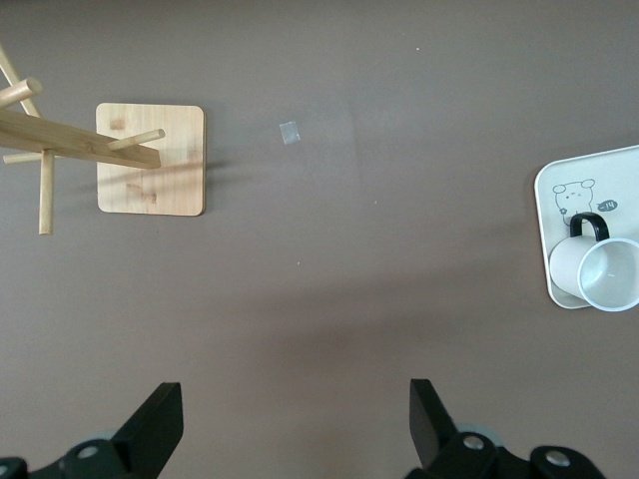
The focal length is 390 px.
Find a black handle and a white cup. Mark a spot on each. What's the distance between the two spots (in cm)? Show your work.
Black handle: pixel (593, 219), depth ≈ 50.4 cm
White cup: pixel (595, 268), depth ≈ 56.8 cm
Offset in the image plane ≈ 8.5 cm
Depth offset = 56.8 − 50.4 = 6.4 cm
Total distance = √(offset in the image plane² + depth offset²) = √(8.5² + 6.4²) = 10.6 cm
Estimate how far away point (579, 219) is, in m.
0.537
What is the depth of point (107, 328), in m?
0.612
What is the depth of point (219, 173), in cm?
57.8
